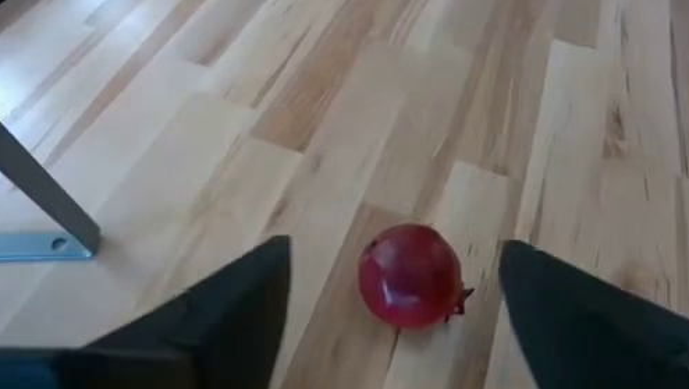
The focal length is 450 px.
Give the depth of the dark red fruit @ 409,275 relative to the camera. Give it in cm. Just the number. 19.7
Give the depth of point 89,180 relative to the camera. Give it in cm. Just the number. 26.6
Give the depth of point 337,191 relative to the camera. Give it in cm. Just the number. 26.5
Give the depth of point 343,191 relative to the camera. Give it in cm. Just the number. 26.5
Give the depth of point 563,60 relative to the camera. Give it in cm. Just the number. 32.9
